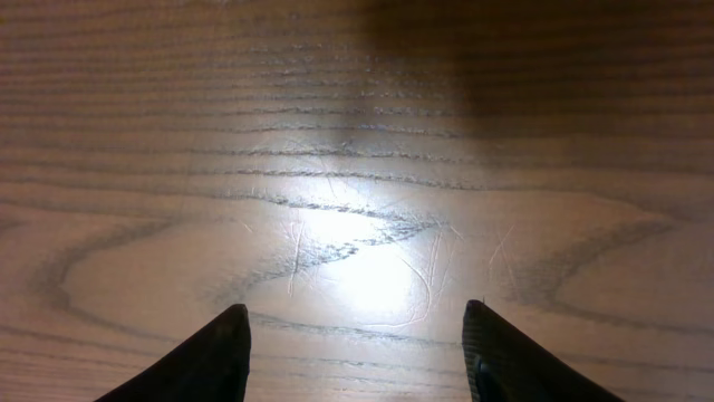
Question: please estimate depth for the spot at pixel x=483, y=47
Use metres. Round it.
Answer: 0.11 m

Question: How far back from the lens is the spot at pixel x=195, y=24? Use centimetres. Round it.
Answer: 12 cm

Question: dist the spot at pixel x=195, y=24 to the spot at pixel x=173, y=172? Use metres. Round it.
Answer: 0.06 m

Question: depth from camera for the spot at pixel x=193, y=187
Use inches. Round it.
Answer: 6 in

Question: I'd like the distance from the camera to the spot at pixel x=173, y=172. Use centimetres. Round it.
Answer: 15 cm

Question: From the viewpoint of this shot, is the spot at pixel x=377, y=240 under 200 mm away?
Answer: Yes

